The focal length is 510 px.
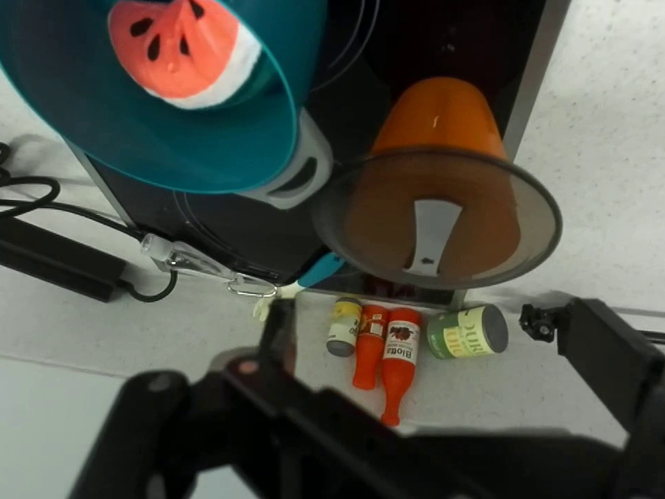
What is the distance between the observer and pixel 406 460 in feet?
0.257

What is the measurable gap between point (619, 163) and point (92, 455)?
303 mm

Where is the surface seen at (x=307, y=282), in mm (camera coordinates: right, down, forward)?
(-23, 30, 466)

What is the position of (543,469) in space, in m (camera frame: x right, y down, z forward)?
(0.036, 0.037, 0.086)

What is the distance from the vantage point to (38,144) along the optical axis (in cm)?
38.3

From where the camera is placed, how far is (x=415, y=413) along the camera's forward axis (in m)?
0.486

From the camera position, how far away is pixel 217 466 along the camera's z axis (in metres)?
0.117

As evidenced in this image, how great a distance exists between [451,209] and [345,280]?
0.273 metres

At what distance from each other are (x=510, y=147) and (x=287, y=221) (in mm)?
184

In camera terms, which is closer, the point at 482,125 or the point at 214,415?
the point at 214,415

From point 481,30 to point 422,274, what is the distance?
11.8cm

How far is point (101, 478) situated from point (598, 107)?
0.896ft

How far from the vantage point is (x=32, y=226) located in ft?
1.621

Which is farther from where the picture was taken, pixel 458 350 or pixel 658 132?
pixel 458 350

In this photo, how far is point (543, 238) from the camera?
223 mm

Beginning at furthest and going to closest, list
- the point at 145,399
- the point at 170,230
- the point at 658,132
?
1. the point at 170,230
2. the point at 658,132
3. the point at 145,399

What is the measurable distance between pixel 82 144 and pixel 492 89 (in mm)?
199

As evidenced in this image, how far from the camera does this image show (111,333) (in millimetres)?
554

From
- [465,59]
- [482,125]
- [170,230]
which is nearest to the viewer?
[482,125]

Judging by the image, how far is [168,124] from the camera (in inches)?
10.17

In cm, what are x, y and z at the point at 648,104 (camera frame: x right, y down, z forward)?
(15.8, -7.3, 25.5)

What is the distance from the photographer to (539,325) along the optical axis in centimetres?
39.9

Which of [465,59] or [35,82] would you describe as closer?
[35,82]
